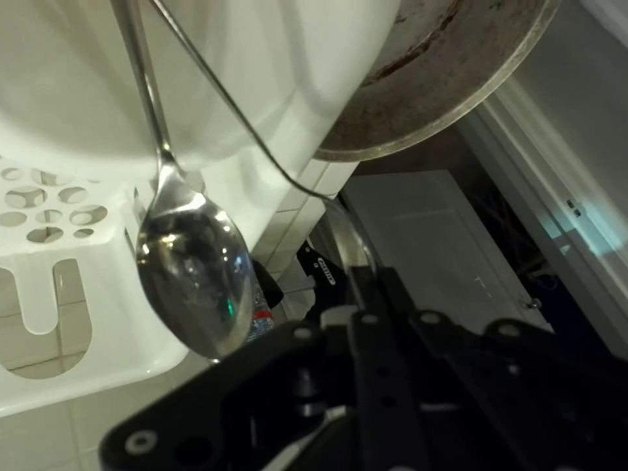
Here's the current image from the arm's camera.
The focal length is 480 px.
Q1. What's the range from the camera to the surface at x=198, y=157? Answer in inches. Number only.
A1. 6.7

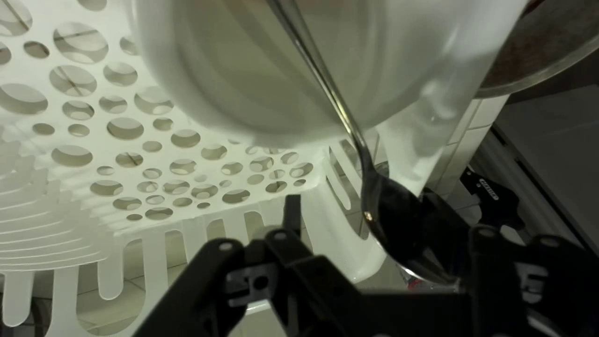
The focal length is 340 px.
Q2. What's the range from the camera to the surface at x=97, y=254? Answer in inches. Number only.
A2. 12.5

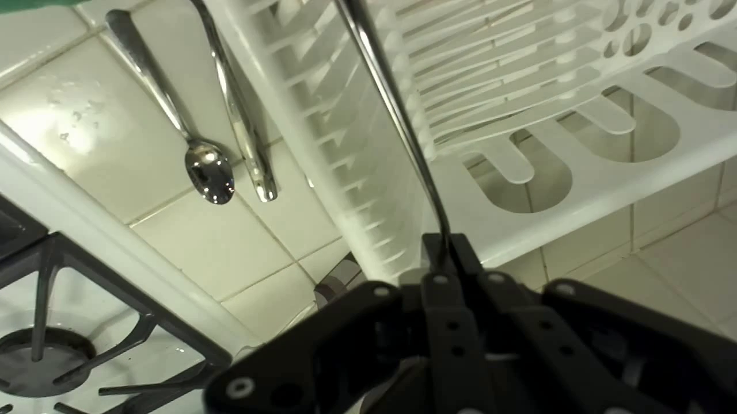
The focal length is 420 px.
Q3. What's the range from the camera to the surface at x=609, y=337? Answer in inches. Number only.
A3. 4.2

